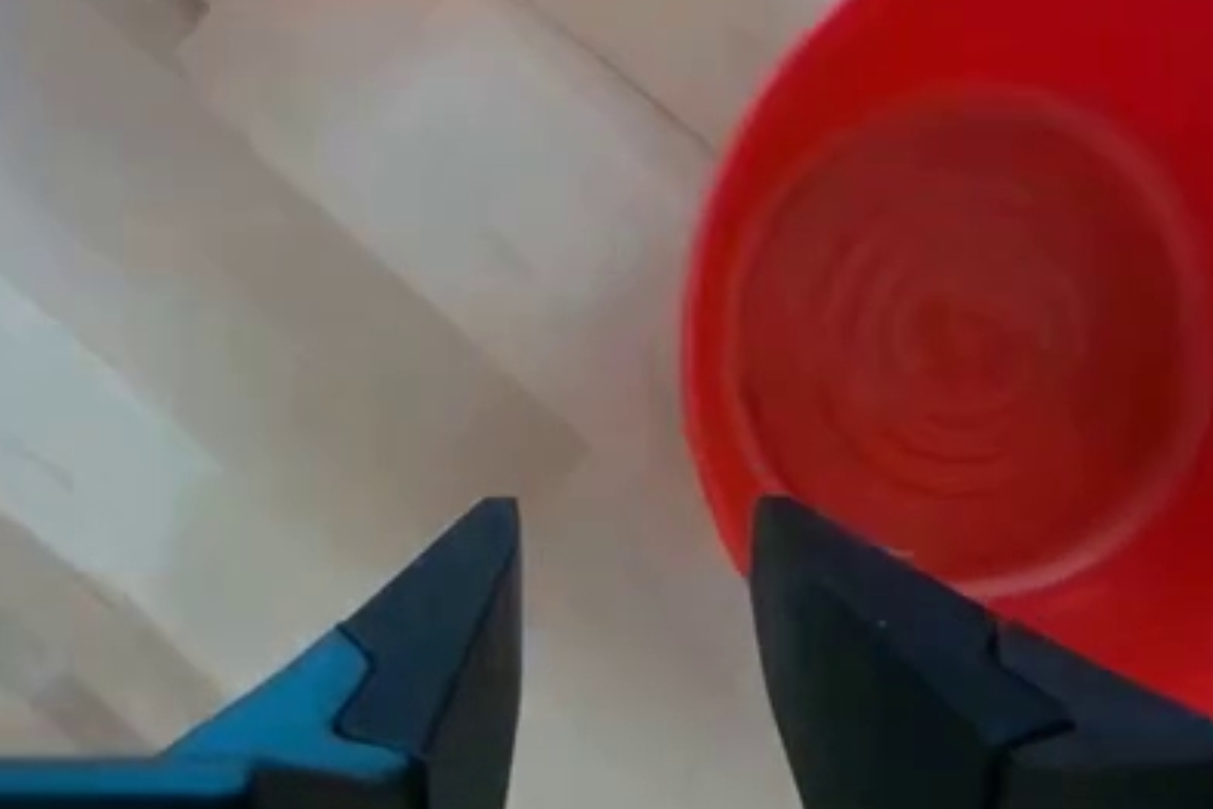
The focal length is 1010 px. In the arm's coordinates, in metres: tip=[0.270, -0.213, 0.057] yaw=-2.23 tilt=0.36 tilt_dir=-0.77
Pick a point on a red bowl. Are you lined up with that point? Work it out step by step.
Red bowl: pixel (1109, 294)
Going straight down, the gripper lands at: (609, 483)
Gap right in the picture ≈ 0.089 m
Gap up in the picture ≈ 0.034 m
Picture right, in the arm's axes = (cos(yaw), sin(yaw)) = (cos(-2.23), sin(-2.23)) = (-0.612, -0.790)
Picture up, in the arm's axes = (-sin(yaw), cos(yaw)) = (0.790, -0.612)
Move = gap right · picture right + gap up · picture up = 0.089 · (-0.612, -0.790) + 0.034 · (0.790, -0.612) = (-0.028, -0.091) m
Target = tip + move = (0.270, -0.213) + (-0.028, -0.091) = (0.242, -0.304) m
Length of the move = √((-0.028)² + (-0.091)²) = 0.095 m
Lined up (within 0.02 m)? 0.095 ≥ 0.02, so no
